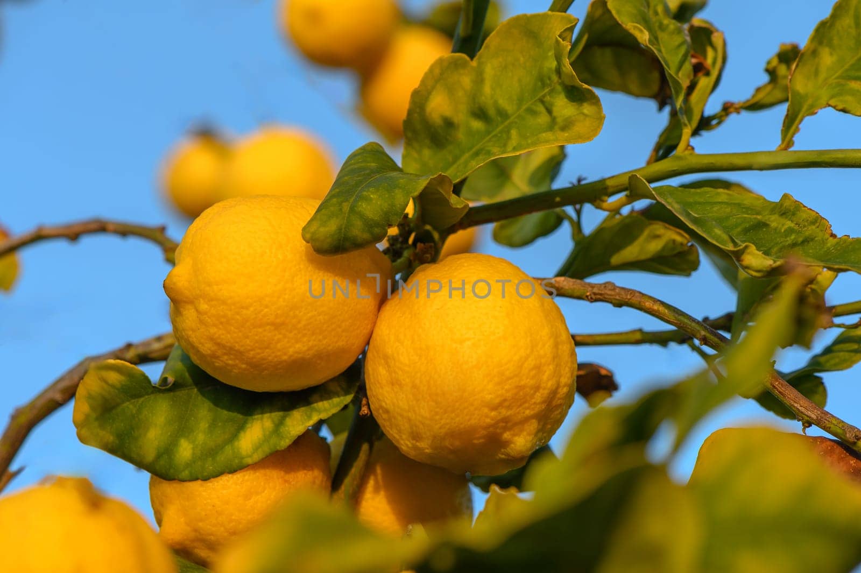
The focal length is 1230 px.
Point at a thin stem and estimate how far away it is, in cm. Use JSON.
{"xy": [648, 334], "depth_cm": 46.9}
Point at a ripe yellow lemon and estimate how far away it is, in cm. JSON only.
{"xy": [269, 296], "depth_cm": 37.8}
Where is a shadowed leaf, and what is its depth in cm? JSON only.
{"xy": [196, 418], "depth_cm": 40.6}
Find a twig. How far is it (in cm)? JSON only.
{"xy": [355, 451], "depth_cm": 43.3}
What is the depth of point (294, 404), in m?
0.409
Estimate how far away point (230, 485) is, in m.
0.404
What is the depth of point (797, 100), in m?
0.438
